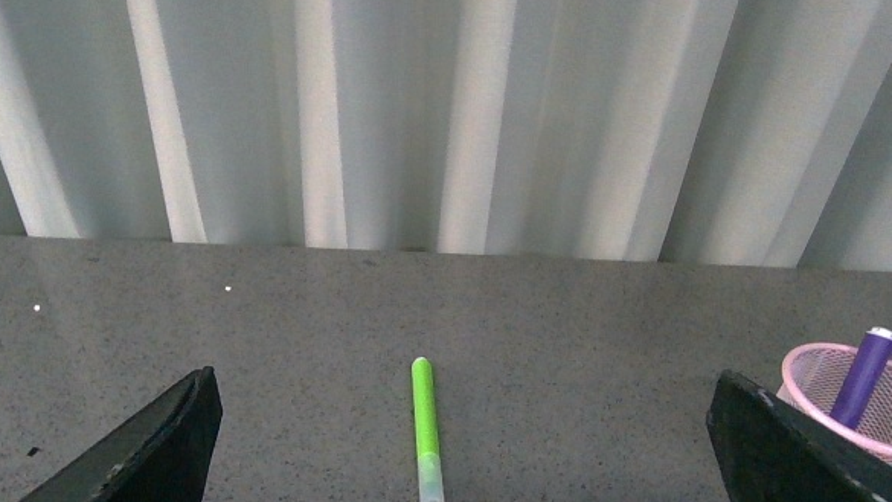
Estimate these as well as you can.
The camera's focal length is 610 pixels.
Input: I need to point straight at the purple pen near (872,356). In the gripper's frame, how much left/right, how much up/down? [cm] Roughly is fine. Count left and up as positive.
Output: [-29, -17]
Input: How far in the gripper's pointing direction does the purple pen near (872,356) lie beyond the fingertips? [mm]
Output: 226
